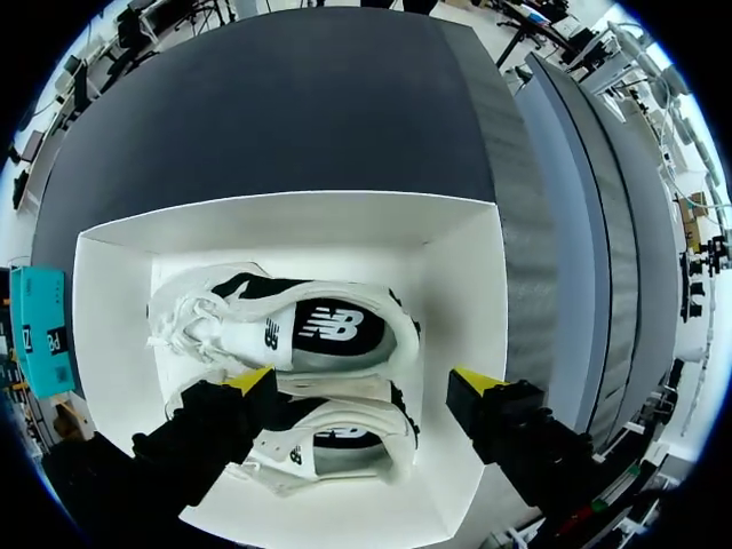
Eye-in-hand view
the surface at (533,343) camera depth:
28.7 cm.
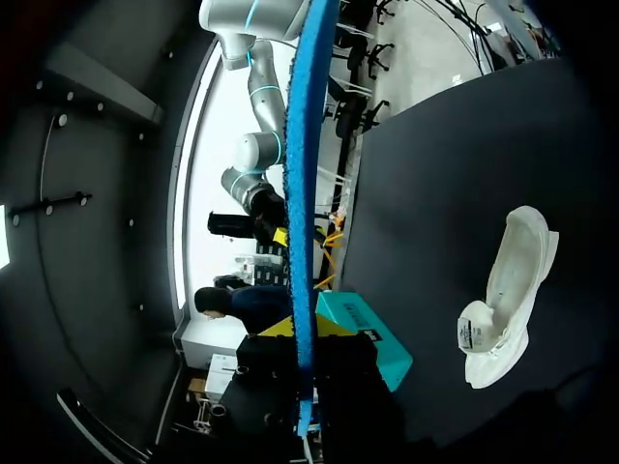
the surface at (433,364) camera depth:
32.8 cm.
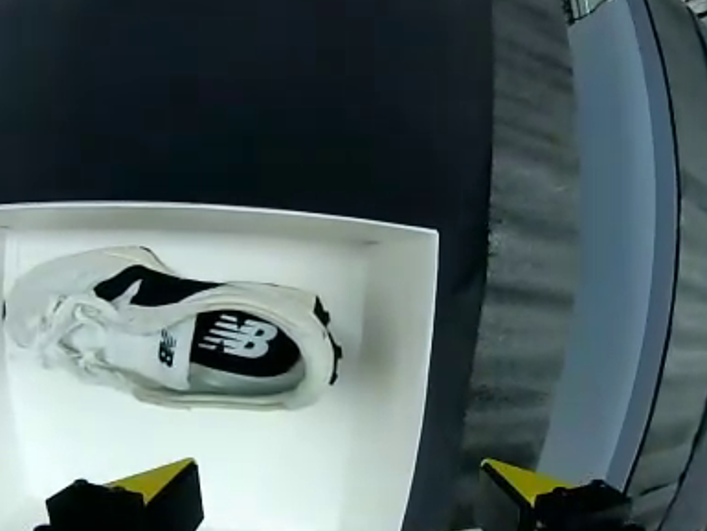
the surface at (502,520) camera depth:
8.1 cm.
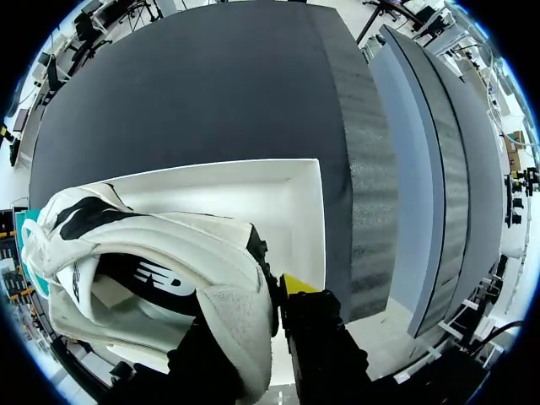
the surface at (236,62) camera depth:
28.6 cm.
